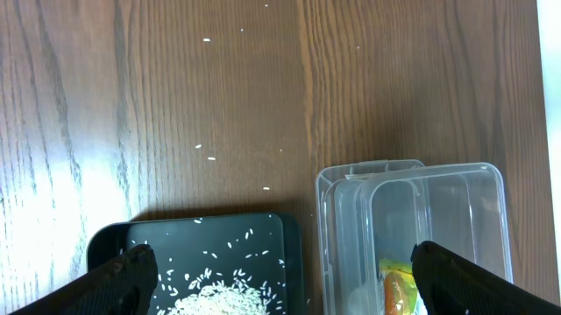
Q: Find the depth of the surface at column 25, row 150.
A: The photo places the surface at column 25, row 150 at a depth of 26.7 cm.
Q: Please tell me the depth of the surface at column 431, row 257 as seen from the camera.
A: In camera coordinates, the surface at column 431, row 257 has a depth of 8.2 cm.
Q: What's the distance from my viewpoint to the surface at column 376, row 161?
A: The surface at column 376, row 161 sits 33.9 cm from the camera.
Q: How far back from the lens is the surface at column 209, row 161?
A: The surface at column 209, row 161 appears at a camera distance of 30.2 cm.
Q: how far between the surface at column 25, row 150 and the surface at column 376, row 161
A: The surface at column 25, row 150 and the surface at column 376, row 161 sit about 36.3 cm from each other.
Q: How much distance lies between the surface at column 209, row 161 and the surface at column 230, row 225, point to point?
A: Taking depth into account, the surface at column 209, row 161 and the surface at column 230, row 225 are 7.2 cm apart.
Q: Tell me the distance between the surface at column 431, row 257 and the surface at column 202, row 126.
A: The direct distance between the surface at column 431, row 257 and the surface at column 202, row 126 works out to 26.1 cm.
